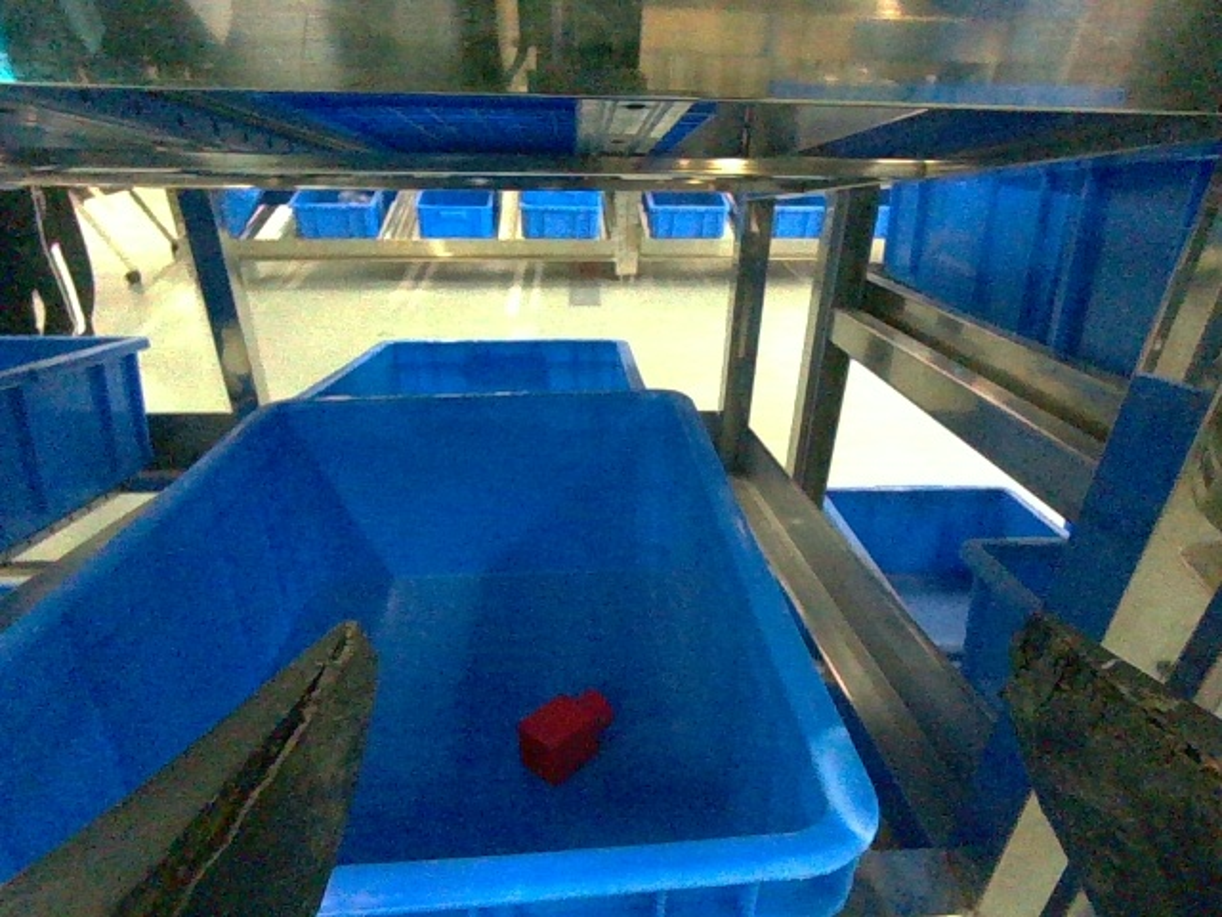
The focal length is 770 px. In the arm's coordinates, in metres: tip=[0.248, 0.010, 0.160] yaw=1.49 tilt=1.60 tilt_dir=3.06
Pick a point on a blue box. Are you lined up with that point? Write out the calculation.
Blue box: at (193, 612)
Going straight down, the gripper lands: below the picture
Error right in the picture ≈ -0.257 m
Error up in the picture ≈ 0.274 m
Picture right, in the arm's axes = (cos(yaw), sin(yaw)) = (cos(1.49), sin(1.49)) = (0.081, 0.997)
Picture up, in the arm's axes = (-sin(yaw), cos(yaw)) = (-0.997, 0.081)
Move = error right * picture right + error up * picture up = -0.257 * (0.081, 0.997) + 0.274 * (-0.997, 0.081) = (-0.294, -0.234) m
Target = tip + move = (0.248, 0.010) + (-0.294, -0.234) = (-0.046, -0.224) m
Length of the move = sqrt((-0.294)^2 + (-0.234)^2) = 0.376 m
Lined up (within 0.02 m)? 0.376 >= 0.02, so no
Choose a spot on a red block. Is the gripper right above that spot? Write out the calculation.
Red block: at (568, 734)
Going straight down, the gripper lands: below the picture
Error right in the picture ≈ -0.038 m
Error up in the picture ≈ 0.250 m
Picture right, in the arm's axes = (cos(yaw), sin(yaw)) = (cos(1.49), sin(1.49)) = (0.081, 0.997)
Picture up, in the arm's axes = (-sin(yaw), cos(yaw)) = (-0.997, 0.081)
Move = error right * picture right + error up * picture up = -0.038 * (0.081, 0.997) + 0.250 * (-0.997, 0.081) = (-0.252, -0.018) m
Target = tip + move = (0.248, 0.010) + (-0.252, -0.018) = (-0.004, -0.008) m
Length of the move = sqrt((-0.252)^2 + (-0.018)^2) = 0.253 m
Lined up (within 0.02 m)? 0.253 >= 0.02, so no
